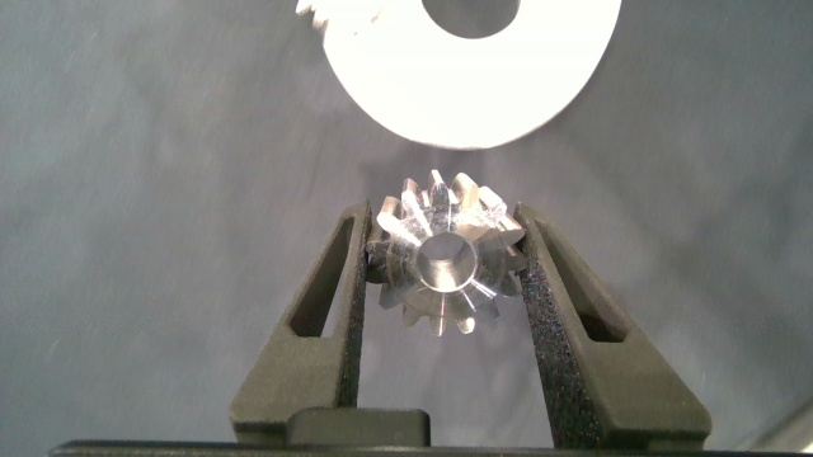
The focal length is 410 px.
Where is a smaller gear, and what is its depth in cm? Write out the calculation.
Pixel: (442, 267)
Edges: (428, 316), (471, 179)
Apparent size = sqrt((471 - 428)^2 + (316 - 179)^2) = 144 px
Real size: about 3.8 cm
Distance = focal length * real size / apparent size = 410 * 3.8 / 144 = 10.8 cm
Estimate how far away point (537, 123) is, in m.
0.201
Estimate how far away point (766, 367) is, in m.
0.230
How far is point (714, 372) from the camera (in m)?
0.230
